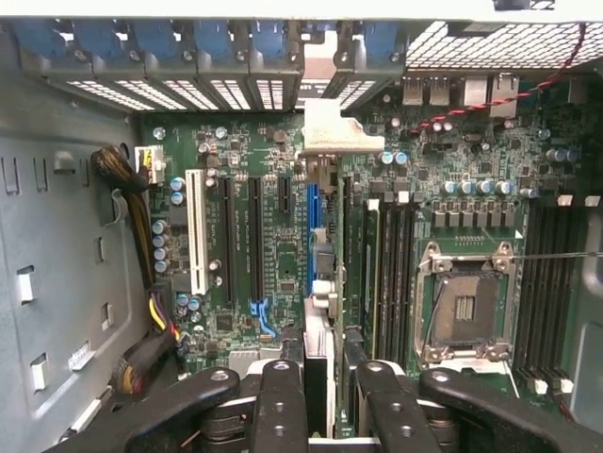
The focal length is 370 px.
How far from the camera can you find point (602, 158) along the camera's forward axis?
266mm

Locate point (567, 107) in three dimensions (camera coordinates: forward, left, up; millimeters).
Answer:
(262, -191, 88)

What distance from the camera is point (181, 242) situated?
10.37 inches

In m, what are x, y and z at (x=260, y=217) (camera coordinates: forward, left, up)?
(0.254, 0.027, 0.009)

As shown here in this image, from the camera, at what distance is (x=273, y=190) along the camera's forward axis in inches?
10.27

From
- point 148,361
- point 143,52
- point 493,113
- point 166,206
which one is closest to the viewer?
point 143,52

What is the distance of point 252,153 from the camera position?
25.6cm

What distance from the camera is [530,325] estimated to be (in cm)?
28.5

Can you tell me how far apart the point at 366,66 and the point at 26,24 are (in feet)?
0.395

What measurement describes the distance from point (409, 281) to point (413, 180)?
0.240ft

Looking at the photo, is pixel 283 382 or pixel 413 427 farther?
pixel 283 382

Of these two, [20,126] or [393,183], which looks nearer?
[20,126]

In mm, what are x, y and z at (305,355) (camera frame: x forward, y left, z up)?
(130, -2, -43)

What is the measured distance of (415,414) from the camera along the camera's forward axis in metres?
0.081

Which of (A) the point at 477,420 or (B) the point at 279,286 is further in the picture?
(B) the point at 279,286

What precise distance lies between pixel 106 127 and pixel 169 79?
82mm

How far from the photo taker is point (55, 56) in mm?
137

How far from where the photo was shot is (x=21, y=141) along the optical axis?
14.3cm

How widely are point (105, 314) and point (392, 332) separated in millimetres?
195

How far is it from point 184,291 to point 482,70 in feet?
0.790

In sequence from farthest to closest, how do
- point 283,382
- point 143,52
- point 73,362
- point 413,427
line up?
point 73,362
point 143,52
point 283,382
point 413,427

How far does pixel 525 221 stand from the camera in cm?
27.4

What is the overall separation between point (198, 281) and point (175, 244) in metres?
0.032
